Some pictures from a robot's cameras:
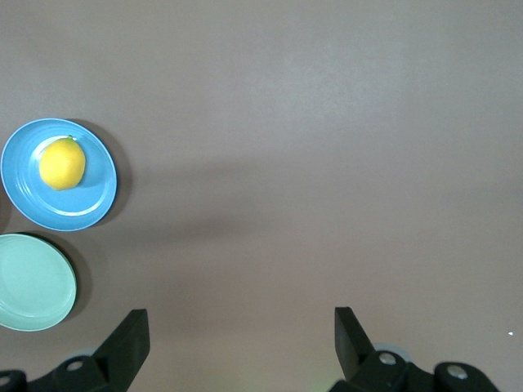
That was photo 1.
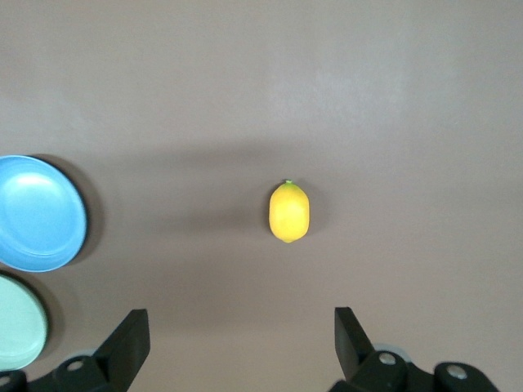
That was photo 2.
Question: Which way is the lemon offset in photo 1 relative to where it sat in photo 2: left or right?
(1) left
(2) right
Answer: 1

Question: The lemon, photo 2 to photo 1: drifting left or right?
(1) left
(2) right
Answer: 1

